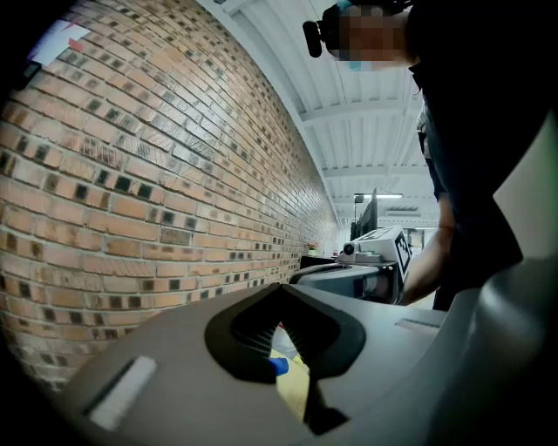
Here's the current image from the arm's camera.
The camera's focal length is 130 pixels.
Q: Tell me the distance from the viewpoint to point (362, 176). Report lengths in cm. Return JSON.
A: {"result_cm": 274.4}
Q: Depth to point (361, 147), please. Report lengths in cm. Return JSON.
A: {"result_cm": 217.4}
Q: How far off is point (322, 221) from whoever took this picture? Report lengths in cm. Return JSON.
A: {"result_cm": 266.9}
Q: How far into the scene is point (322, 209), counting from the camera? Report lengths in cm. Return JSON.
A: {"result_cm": 263.2}
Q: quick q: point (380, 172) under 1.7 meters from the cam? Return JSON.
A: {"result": false}
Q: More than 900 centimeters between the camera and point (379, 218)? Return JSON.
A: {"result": false}
